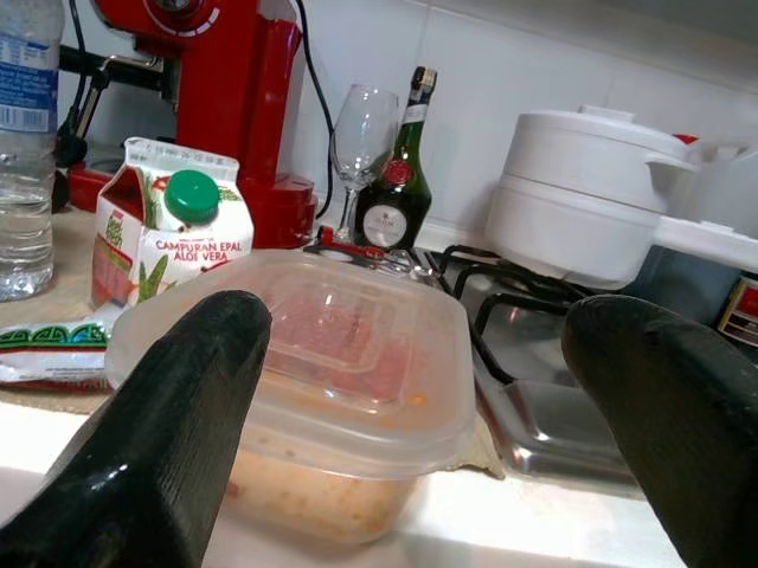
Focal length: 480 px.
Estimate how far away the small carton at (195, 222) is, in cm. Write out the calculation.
Actual size ≈ 8.6 cm
Edges: (96, 222), (252, 222)
Apparent size = 252 − 96 = 156 px
Distance from the camera = focal length × actual size / apparent size = 480 × 8.6 / 156 = 26.5 cm
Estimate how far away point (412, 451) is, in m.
0.141
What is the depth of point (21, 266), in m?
0.276
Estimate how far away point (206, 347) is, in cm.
7.2
